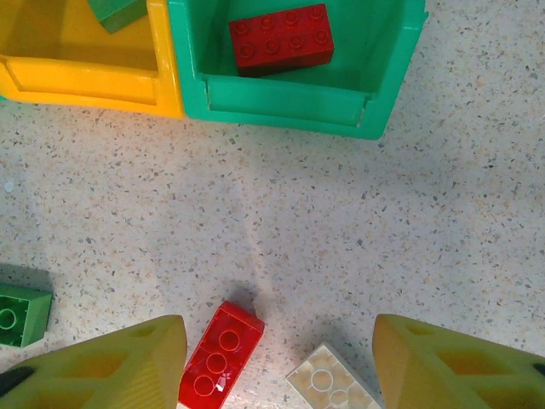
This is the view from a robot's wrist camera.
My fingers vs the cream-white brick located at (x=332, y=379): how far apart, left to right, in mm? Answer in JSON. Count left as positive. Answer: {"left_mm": -34}
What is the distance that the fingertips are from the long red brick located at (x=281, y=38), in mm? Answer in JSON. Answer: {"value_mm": 186}
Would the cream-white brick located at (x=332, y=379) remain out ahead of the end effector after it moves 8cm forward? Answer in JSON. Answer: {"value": false}
